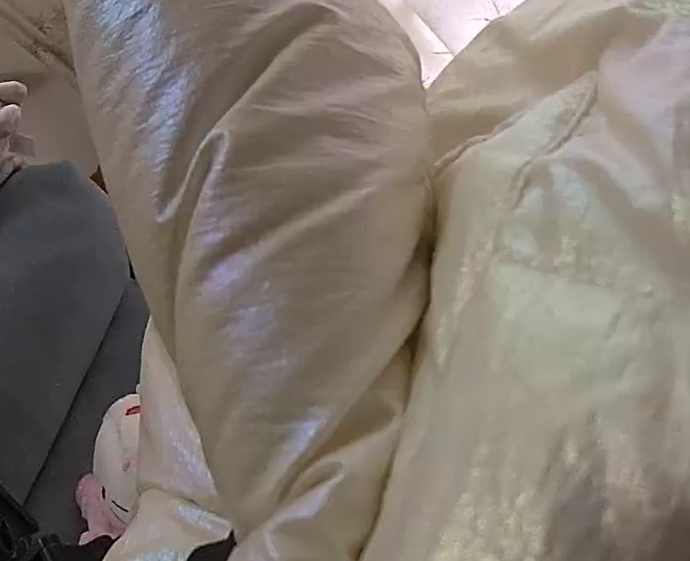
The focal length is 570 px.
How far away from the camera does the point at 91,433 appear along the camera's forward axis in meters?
0.694

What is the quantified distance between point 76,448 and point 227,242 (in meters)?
0.715

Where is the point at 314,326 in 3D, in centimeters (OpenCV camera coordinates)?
(-0.5, 0.7, 8.4)

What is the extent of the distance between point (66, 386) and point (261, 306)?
734 mm

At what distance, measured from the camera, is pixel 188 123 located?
0.309 feet

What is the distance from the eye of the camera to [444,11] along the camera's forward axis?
2.973 ft

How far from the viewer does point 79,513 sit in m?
0.635

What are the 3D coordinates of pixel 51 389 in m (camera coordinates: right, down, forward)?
(-0.399, 0.132, 0.676)

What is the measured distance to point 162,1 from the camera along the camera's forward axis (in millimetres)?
98

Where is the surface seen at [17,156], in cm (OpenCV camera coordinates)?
(-48.7, -19.4, 72.1)

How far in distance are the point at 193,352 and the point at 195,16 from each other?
0.203ft

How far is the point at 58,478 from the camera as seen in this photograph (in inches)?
25.36

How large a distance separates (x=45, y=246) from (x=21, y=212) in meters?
0.060

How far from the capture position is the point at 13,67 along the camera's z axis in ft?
4.967

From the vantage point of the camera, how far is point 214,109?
94mm

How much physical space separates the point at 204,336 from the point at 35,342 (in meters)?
0.689

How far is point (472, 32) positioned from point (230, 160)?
0.959 m

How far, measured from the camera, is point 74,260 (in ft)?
2.366
